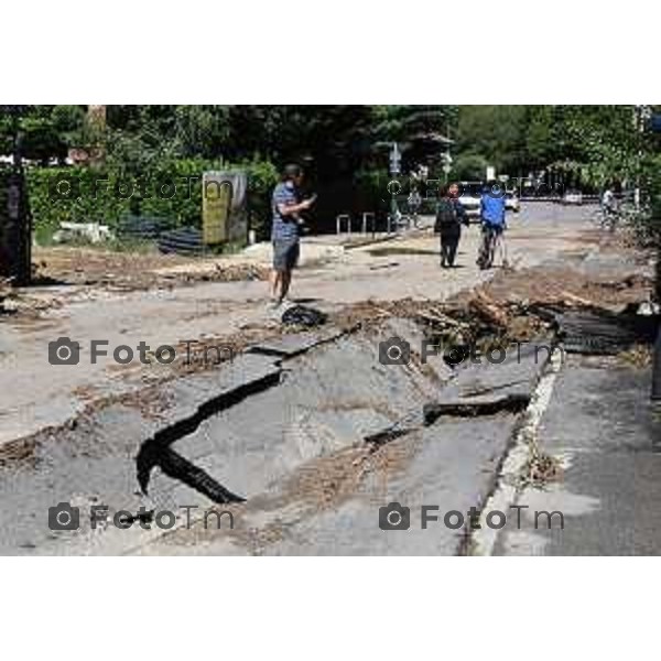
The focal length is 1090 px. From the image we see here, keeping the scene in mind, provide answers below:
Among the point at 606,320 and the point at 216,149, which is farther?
the point at 216,149

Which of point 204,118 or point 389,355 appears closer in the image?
point 389,355

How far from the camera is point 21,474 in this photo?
302 inches

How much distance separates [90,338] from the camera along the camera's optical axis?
12977mm

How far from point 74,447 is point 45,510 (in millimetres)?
857

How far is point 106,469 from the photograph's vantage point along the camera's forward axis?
8391 millimetres

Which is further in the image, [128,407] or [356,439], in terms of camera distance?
[356,439]

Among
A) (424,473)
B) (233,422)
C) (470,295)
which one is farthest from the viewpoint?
(470,295)

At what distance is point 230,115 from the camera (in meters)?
32.7

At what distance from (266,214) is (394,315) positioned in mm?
16813

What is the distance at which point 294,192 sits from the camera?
13.3 meters

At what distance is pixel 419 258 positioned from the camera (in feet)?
84.6

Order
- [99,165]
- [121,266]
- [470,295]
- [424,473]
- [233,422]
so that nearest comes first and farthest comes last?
1. [424,473]
2. [233,422]
3. [470,295]
4. [121,266]
5. [99,165]

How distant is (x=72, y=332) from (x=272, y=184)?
60.7ft

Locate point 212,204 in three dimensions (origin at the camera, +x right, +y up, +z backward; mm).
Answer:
(-3046, 3244, -27969)

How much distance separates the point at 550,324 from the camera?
44.4 feet

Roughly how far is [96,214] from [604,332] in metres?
19.3

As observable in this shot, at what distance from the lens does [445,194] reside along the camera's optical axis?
23156mm

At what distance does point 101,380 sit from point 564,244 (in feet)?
75.6

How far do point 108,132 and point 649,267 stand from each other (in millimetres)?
16327

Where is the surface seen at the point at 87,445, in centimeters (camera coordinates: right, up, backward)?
(-189, -90, -846)

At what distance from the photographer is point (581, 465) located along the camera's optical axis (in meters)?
7.55

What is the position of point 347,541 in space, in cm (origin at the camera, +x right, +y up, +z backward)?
(11, -130, -670)
